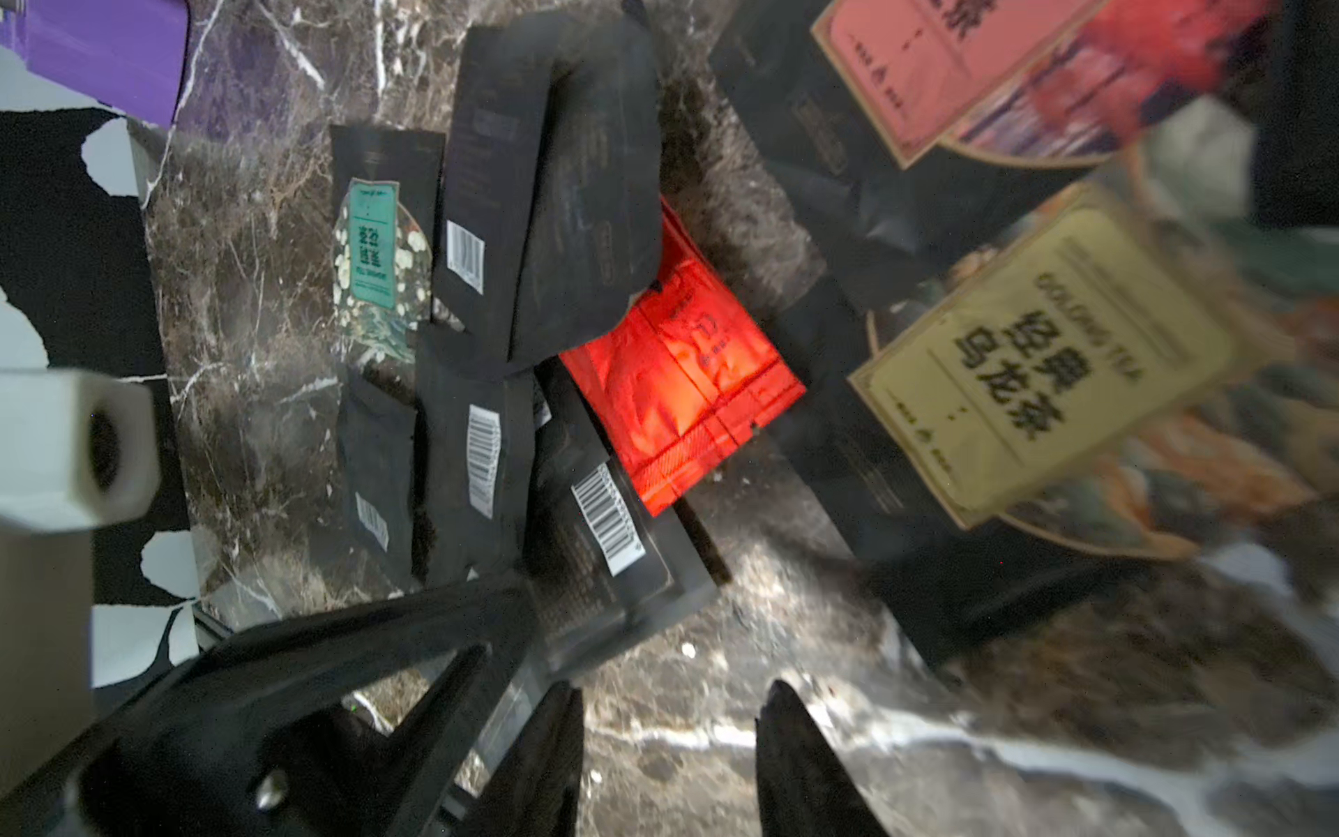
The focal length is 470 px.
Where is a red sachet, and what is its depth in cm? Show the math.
Location: (685, 379)
Endpoints: (592, 407), (736, 300)
Apparent size = sqrt((736 - 592)**2 + (407 - 300)**2) = 179 px
True size ~ 4.9 cm
Distance = focal length * true size / apparent size = 470 * 4.9 / 179 = 12.9 cm
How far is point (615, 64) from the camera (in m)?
0.125
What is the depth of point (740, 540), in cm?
13.2
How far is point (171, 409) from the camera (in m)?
0.446
